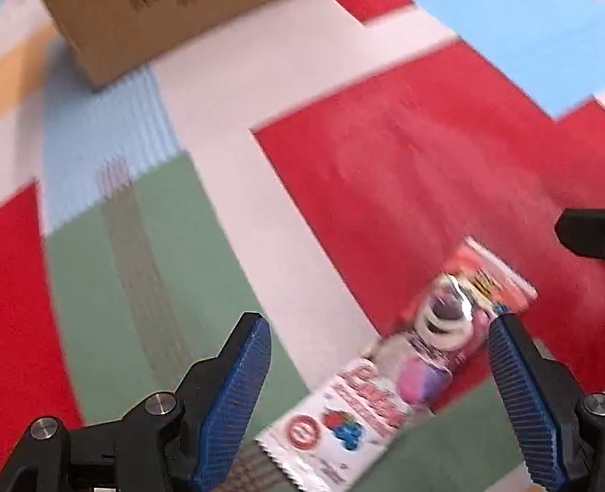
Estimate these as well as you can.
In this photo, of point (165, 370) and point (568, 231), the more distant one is point (165, 370).
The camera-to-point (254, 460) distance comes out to 16.2 cm.
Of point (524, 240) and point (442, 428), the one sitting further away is point (524, 240).
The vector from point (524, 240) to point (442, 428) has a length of 9.4 cm.
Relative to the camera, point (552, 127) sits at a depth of 20.3 cm.
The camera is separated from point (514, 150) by 20.2 cm.
